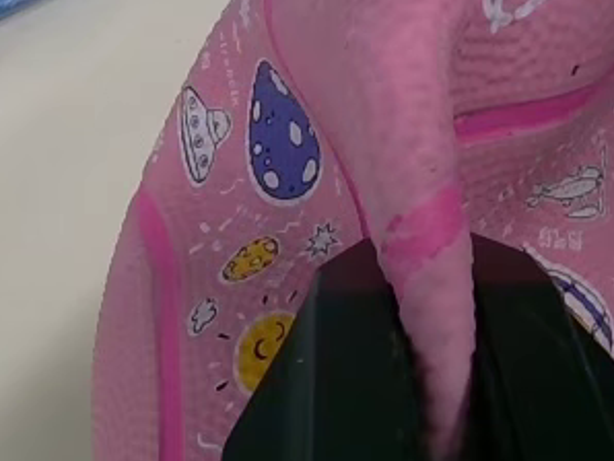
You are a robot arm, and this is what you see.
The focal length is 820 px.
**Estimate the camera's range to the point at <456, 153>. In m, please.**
Maybe 0.075 m.

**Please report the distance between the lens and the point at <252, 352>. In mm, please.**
Close to 109 mm.

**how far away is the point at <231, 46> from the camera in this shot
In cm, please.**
Maybe 12.8 cm.

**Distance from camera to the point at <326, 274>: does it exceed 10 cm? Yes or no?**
No.

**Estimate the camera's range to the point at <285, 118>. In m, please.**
It's about 0.116 m away.

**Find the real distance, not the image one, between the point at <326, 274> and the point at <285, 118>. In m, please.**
Somewhere around 0.046 m.

